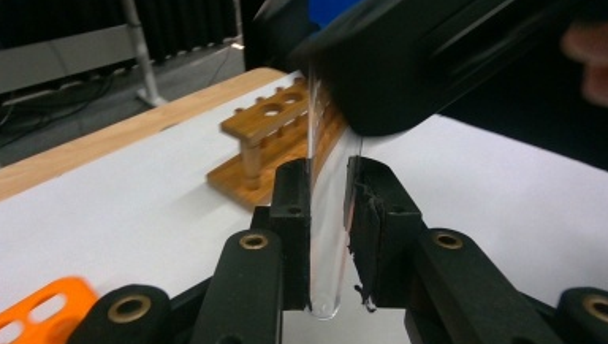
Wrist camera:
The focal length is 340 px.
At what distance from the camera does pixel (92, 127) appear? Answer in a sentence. The camera is separated from pixel (92, 127) by 160.4 cm.
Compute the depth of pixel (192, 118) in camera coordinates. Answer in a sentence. Pixel (192, 118) has a depth from the camera of 46.0 cm.
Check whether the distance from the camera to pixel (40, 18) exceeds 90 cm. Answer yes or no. Yes
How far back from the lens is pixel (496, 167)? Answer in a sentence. Pixel (496, 167) sits 39.1 cm from the camera.
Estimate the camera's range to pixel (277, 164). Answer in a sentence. The depth of pixel (277, 164) is 36.1 cm.
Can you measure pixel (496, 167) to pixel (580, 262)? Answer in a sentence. The estimated distance from pixel (580, 262) to pixel (496, 167) is 13.1 cm.
